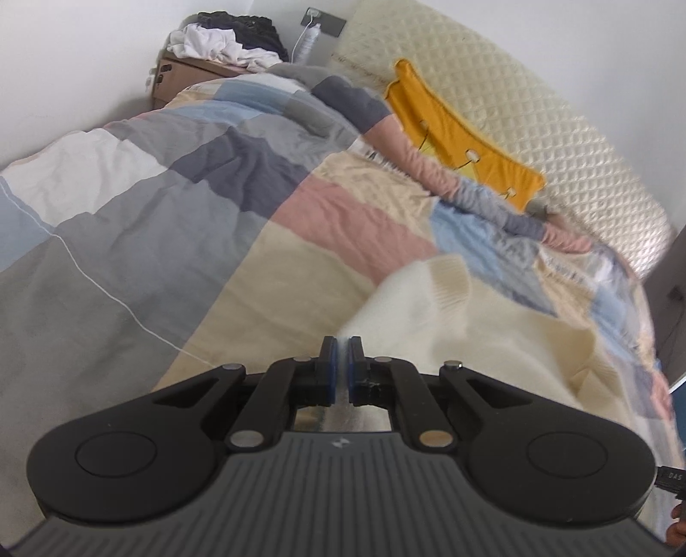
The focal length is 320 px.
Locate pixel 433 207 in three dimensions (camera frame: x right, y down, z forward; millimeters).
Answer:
(196, -137, 681)

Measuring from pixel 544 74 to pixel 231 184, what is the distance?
1291mm

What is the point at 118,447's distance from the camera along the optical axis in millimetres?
48

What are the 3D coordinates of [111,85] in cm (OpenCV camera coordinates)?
(-71.4, -56.5, 67.5)

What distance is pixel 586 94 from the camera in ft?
2.997

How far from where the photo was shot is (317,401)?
10.0 centimetres

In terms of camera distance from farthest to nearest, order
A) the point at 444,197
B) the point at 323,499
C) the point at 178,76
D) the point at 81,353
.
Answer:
the point at 178,76 > the point at 444,197 > the point at 81,353 > the point at 323,499

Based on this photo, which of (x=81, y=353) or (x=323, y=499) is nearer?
(x=323, y=499)

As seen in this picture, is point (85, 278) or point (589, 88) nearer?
point (85, 278)

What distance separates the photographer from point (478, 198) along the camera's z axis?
745mm

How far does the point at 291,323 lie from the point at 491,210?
0.663 metres

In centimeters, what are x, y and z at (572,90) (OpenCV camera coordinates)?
(94.5, -74.3, 92.7)

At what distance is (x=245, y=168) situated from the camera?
0.423m

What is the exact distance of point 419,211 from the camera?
635mm

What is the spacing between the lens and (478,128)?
3.407 feet

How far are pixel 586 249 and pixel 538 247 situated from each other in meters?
0.284

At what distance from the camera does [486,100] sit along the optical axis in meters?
0.982

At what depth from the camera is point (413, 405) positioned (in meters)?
0.075

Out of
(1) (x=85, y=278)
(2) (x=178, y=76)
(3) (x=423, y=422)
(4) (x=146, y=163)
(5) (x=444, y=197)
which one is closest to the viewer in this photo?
(3) (x=423, y=422)

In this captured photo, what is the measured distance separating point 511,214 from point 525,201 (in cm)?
23.3

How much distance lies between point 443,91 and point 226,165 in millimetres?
933

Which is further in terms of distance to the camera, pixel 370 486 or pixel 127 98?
pixel 127 98

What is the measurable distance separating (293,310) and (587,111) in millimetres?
1448
